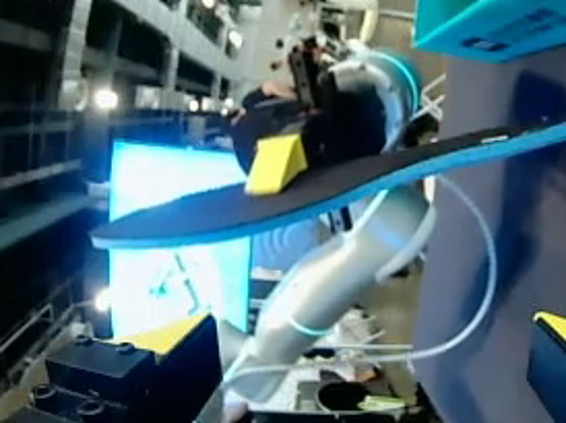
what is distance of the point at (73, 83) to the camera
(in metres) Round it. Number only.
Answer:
5.6
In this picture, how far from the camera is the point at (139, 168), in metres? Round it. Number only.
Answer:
1.7
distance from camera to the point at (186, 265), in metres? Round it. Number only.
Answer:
1.8
